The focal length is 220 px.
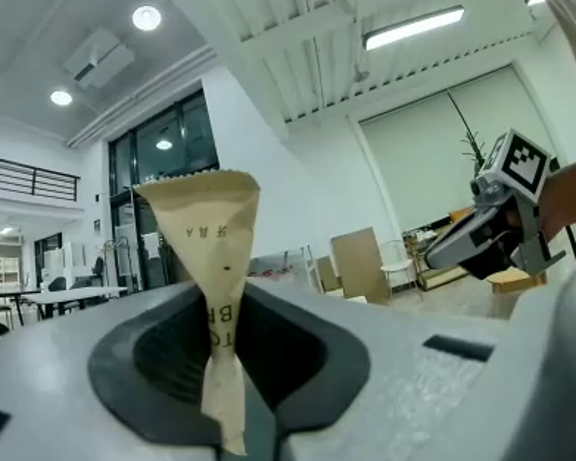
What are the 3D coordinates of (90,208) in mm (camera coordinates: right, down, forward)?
(-5255, -305, 4529)

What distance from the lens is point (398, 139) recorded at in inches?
133.81

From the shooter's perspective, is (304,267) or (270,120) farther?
(304,267)

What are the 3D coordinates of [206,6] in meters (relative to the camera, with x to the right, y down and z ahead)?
(-0.411, -1.386, 0.878)

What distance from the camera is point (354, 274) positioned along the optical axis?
3.458 metres

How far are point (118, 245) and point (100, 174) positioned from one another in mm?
2104

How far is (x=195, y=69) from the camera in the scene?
3711 mm

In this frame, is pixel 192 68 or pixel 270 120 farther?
pixel 192 68

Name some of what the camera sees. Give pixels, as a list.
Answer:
- toothbrush [205, 230]

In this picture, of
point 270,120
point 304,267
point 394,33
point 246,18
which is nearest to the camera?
point 246,18

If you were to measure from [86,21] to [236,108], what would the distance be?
4022mm

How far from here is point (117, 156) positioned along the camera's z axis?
15.785 feet

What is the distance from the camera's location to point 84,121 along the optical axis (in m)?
4.340

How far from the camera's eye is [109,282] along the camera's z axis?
4.468 m

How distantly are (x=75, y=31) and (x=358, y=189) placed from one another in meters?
6.627

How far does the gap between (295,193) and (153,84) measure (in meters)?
4.011

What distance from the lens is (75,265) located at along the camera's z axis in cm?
435.6

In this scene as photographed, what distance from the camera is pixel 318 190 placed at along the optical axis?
3541mm
